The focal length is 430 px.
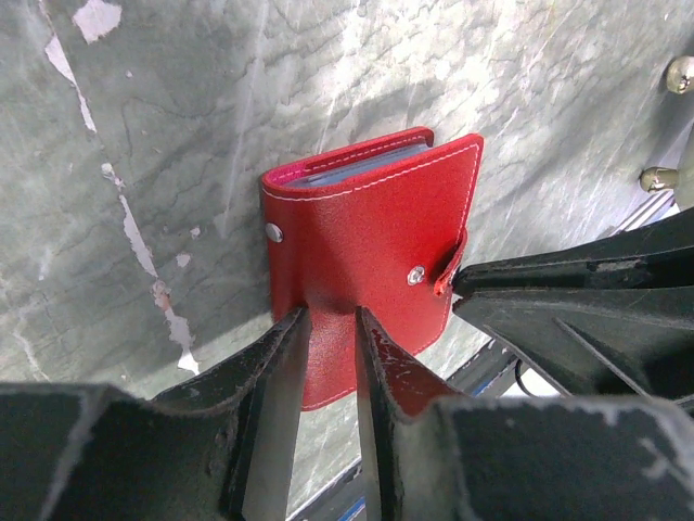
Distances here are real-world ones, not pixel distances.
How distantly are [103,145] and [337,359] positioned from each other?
10.9cm

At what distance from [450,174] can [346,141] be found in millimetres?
37

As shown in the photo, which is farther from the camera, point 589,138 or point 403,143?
point 589,138

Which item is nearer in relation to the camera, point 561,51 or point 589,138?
point 561,51

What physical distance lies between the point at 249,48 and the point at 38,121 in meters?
0.049

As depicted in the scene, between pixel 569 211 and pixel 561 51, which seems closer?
pixel 561 51

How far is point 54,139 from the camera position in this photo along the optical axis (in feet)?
0.282

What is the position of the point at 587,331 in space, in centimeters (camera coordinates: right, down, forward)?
(8.8, 2.5, 15.4)

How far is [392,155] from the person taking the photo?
0.147 meters

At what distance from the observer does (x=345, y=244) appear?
5.22 inches

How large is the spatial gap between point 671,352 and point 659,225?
0.155 ft

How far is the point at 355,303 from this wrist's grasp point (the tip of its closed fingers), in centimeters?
0.6

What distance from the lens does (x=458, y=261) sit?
175 millimetres

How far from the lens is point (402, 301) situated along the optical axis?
16.9cm

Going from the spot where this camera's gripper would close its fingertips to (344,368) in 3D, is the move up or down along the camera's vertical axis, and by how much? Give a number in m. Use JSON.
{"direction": "down", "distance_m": 0.024}

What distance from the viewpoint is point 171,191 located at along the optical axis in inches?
4.24

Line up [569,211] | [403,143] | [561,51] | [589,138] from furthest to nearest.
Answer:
[569,211]
[589,138]
[561,51]
[403,143]

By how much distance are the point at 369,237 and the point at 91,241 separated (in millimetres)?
77

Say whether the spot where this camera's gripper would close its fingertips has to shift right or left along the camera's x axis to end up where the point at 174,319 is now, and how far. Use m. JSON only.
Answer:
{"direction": "left", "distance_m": 0.053}

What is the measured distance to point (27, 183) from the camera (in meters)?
0.087

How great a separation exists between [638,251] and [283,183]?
131mm

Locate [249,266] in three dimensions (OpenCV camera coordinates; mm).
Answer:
(-31, 1, 137)

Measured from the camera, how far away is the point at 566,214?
0.319 m

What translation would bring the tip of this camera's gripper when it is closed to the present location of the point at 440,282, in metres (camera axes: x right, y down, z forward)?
(0.038, -0.011, 0.025)

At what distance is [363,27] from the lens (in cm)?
12.3

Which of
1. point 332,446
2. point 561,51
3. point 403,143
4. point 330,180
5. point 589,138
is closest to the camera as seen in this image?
point 330,180

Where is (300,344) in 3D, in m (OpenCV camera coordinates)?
(-0.014, 0.026, 0.136)
